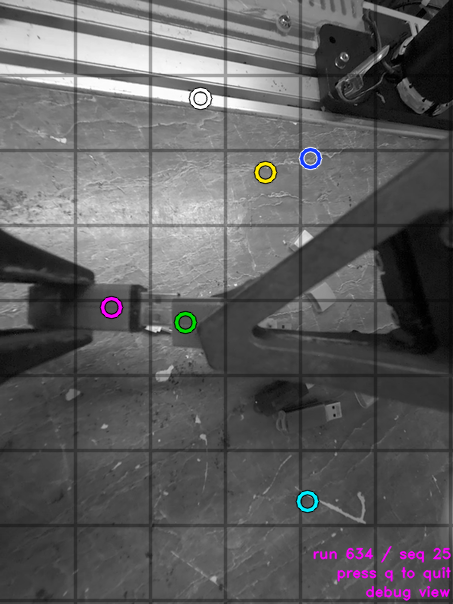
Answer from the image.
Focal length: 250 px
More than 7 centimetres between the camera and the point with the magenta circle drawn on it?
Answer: Yes
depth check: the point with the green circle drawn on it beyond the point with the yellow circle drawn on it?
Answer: No
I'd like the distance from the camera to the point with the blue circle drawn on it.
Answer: 21.6 centimetres
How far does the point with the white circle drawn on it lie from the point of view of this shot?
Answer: 19.5 centimetres
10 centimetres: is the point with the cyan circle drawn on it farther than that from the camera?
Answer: Yes
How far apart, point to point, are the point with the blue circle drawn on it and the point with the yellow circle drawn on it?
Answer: 4.3 centimetres
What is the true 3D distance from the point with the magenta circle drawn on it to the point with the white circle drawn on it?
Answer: 18.7 centimetres
